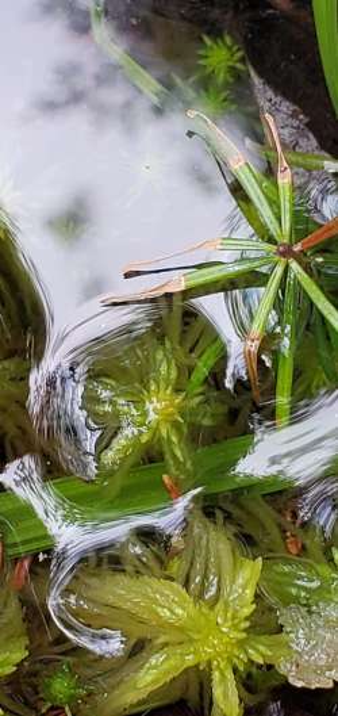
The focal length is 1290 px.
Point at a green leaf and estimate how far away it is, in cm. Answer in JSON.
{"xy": [287, 352], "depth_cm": 17.8}
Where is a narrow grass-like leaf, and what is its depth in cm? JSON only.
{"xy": [196, 279], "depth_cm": 17.3}
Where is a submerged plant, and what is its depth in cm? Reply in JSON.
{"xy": [181, 624], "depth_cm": 16.8}
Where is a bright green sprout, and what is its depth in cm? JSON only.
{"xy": [158, 405], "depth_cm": 17.7}
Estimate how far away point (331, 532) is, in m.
0.18
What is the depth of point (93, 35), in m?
0.19
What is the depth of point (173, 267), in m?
0.18
